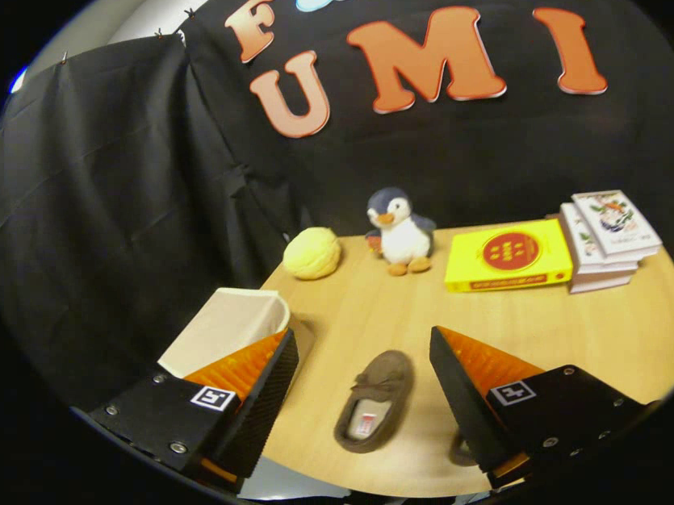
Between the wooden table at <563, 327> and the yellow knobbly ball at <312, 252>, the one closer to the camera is the wooden table.
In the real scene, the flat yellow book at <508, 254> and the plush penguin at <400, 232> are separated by 26.2 centimetres, point to point.
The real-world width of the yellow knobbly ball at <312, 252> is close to 15.5 centimetres.
